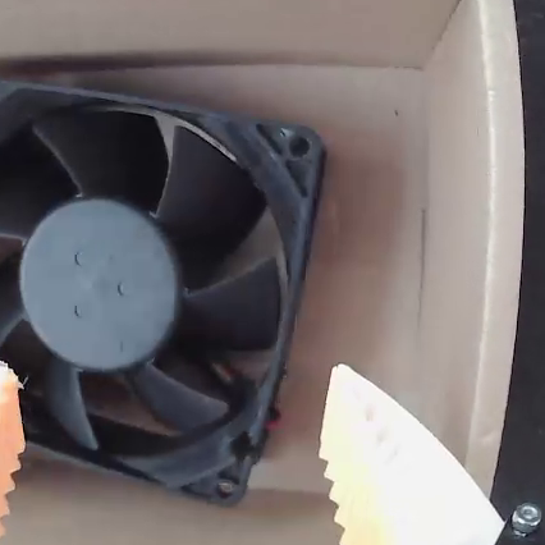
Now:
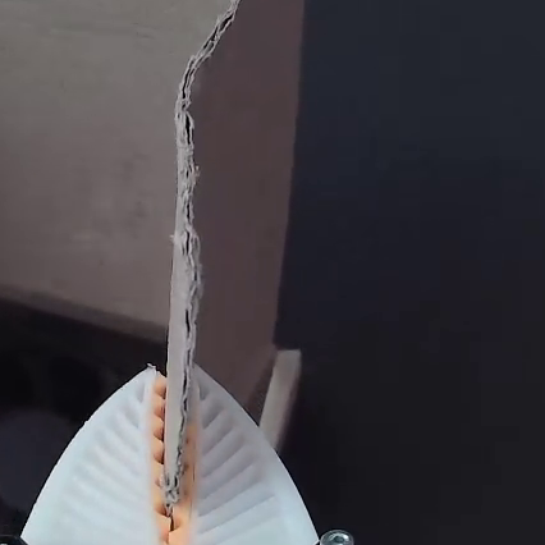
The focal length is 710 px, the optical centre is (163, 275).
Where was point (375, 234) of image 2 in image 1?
out of view
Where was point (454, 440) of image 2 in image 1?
out of view
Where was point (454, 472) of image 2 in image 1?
out of view
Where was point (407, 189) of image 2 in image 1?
out of view
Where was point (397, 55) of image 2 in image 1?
out of view
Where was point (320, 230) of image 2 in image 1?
out of view
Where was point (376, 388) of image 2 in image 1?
out of view
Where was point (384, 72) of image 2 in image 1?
out of view
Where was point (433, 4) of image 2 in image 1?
out of view
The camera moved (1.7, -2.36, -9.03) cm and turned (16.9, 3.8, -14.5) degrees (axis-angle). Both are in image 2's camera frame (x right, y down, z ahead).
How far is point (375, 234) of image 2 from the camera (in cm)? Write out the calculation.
Same point in image 1: out of view, so can't triangulate
Depth by eye ≈ 28.2 cm
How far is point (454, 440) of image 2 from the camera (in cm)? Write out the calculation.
Same point in image 1: out of view, so can't triangulate
Depth by eye ≈ 25.5 cm
